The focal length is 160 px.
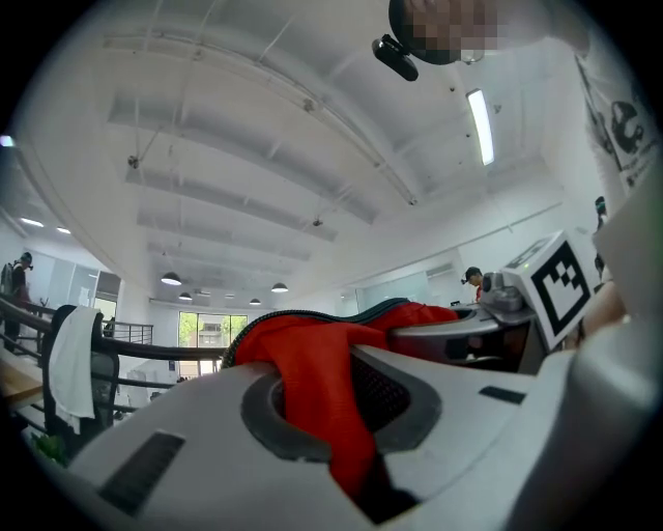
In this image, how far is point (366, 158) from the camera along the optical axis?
7.216ft

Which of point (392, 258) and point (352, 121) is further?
point (392, 258)

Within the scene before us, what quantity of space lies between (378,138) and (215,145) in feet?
8.108

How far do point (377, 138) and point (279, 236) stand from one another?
3670mm

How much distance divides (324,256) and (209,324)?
20.163ft

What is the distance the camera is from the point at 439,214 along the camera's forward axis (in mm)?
2941

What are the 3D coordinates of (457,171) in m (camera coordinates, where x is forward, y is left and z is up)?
(2.487, -2.599, 1.984)

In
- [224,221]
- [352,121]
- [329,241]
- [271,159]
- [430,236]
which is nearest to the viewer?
[352,121]

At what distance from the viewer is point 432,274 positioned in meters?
4.970

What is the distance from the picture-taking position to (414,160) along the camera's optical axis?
7.715 ft

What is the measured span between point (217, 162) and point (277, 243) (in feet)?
9.969

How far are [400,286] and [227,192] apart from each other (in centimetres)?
582.3

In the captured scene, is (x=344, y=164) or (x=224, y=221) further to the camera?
(x=224, y=221)

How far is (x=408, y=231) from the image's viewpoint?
3414 millimetres

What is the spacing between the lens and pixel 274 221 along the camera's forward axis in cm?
373.0

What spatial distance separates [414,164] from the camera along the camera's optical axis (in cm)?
243.3

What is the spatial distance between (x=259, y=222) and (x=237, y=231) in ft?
2.754

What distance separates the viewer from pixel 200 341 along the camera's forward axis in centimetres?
528.1

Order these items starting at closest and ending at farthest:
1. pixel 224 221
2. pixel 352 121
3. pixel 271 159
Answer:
pixel 352 121 → pixel 271 159 → pixel 224 221

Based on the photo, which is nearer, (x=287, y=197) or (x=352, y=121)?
(x=352, y=121)

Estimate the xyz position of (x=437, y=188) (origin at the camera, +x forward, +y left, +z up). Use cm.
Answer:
(297.3, -236.9, 177.2)

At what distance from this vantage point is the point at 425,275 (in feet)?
15.868

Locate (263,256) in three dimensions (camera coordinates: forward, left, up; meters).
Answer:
(5.225, 2.465, 0.321)
